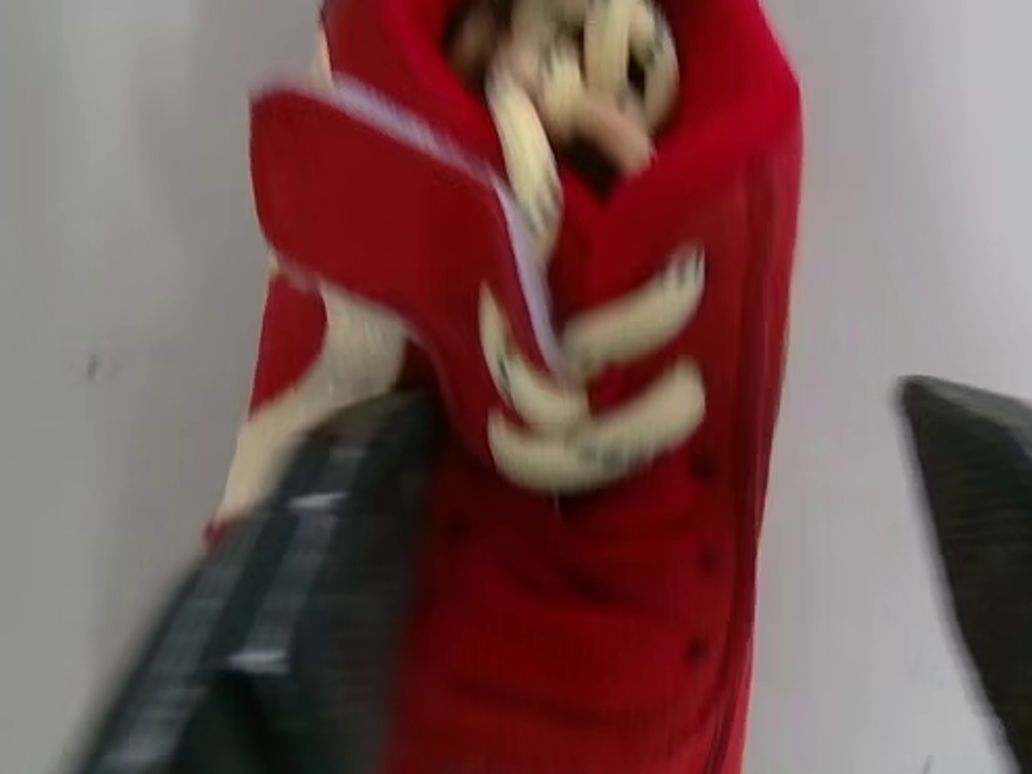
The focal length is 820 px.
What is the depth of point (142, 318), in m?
0.12
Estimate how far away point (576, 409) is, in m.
0.09
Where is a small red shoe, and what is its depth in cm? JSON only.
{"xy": [576, 685], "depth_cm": 9.2}
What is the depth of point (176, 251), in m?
0.12
